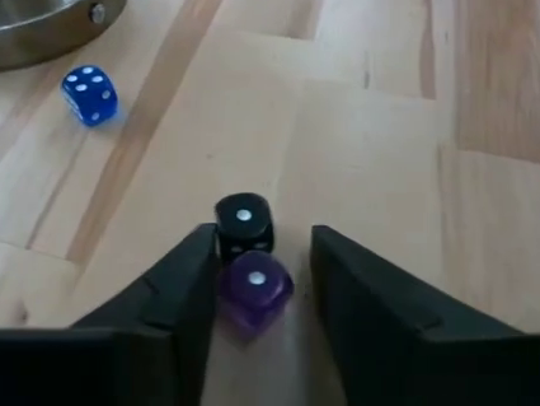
width of the blue die seen at x=89, y=92 in cm? Leave out the unit.
1.4

ok so the purple die seen at x=256, y=285 and the blue die seen at x=89, y=92, which one is further away from the camera in this shot
blue die

Test: the purple die seen at x=256, y=285 width greater than 0.7 cm? Reply YES or NO.
YES

